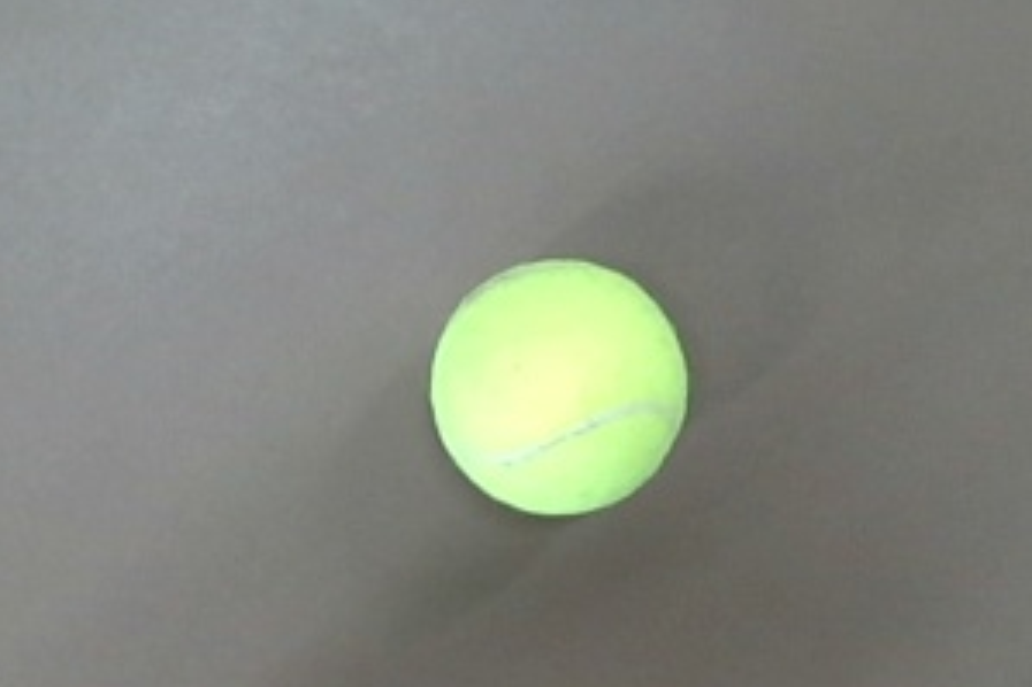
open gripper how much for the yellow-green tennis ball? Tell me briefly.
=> The width of the yellow-green tennis ball is 2.5in.
